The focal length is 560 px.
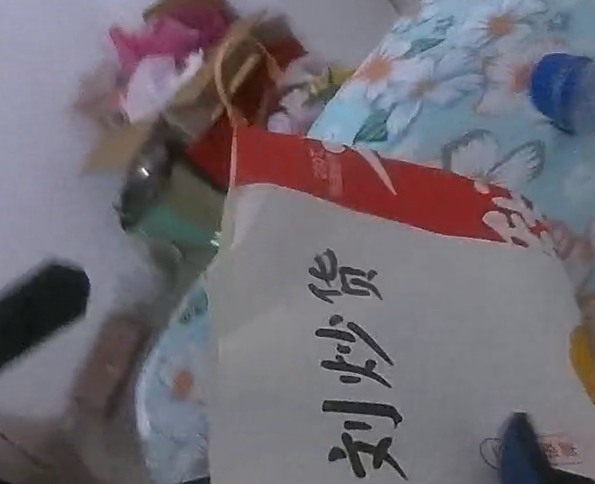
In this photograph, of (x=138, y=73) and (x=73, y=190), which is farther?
(x=73, y=190)

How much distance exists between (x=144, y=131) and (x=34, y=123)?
1.412 ft

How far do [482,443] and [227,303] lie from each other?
0.204 feet

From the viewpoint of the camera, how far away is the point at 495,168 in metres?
0.237

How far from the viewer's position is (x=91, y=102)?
4.539ft

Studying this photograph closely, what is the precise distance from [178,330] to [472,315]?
0.234m

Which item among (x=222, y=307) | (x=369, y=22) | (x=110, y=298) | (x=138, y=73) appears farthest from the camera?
(x=110, y=298)

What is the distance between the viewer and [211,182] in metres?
1.283

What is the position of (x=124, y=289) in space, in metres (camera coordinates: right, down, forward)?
(-0.520, 0.133, 1.603)

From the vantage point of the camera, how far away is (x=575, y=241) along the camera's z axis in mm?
190

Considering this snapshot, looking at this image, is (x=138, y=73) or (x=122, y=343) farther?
(x=122, y=343)

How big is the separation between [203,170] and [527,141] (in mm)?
1084

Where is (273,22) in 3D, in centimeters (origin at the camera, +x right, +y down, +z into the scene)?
(-6.7, -50.7, 121.3)

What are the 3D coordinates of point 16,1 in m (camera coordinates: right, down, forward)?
(-0.795, -0.673, 1.296)

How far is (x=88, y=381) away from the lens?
148.7 centimetres

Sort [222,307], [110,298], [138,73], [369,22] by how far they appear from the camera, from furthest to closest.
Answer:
[110,298] → [369,22] → [138,73] → [222,307]

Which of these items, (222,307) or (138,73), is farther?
(138,73)

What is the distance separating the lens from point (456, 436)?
10.6 centimetres

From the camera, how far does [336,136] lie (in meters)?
0.336

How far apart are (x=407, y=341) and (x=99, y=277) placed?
156.2 cm

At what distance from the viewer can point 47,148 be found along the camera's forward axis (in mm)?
1420

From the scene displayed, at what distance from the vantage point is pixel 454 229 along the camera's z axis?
0.504 ft

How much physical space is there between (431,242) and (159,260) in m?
1.456
